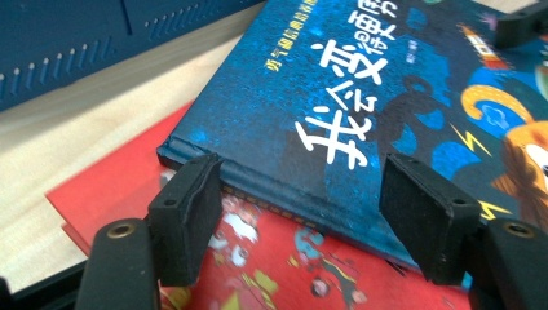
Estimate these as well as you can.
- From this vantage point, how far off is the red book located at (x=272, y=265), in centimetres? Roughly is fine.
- Around 10 cm.
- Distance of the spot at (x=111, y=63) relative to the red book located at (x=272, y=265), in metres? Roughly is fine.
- Around 0.15 m.
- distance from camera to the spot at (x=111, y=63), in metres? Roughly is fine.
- Around 0.17 m.
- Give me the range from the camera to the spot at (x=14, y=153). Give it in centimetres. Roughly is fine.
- Around 13 cm.
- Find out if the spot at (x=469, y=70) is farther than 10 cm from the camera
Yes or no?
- Yes.
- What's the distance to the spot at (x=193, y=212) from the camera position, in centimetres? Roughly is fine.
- Around 7 cm.
